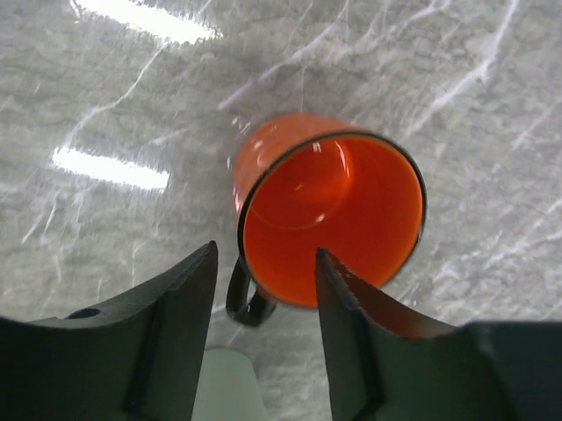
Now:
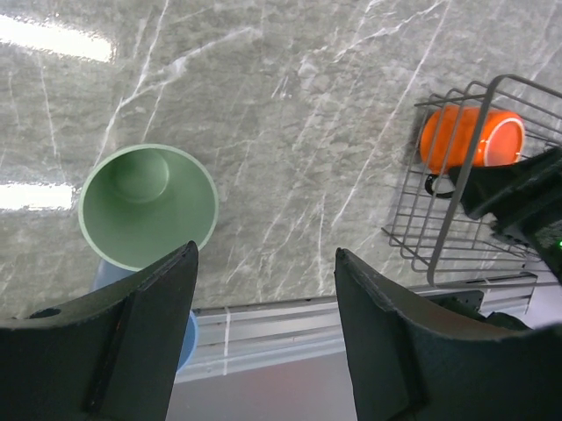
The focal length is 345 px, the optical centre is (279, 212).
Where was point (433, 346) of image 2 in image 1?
on the gripper
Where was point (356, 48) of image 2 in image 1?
[518, 253]
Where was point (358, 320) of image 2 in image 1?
on the gripper
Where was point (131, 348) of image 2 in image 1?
on the gripper
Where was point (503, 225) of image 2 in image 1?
out of view
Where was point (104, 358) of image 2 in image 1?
on the gripper
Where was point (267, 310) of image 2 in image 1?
out of view
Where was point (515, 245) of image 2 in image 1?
out of view
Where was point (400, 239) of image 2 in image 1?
out of view
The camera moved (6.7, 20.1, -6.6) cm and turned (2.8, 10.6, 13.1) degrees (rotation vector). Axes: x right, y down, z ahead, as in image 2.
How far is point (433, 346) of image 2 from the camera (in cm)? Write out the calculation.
In image 1: it moves with the camera, so can't triangulate
Depth ~ 5.5 cm
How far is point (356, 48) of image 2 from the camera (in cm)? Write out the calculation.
In image 1: (518, 253)
Lens distortion: small
With the camera's turn undone = (518, 253) rotated by (-2.8, -10.6, -13.1) degrees = (439, 222)
Shift in y = 222 - 48 = 174 px
Pixels from centre = 222 - 212 = 10 px
Depth = (focal length * move down - pixels from centre * move ahead) / shift = (345 * 20.1 - 10 * (-6.6)) / 174 = (6934.5 - (-66)) / 174 = 7000.5 / 174 = 40.2 cm
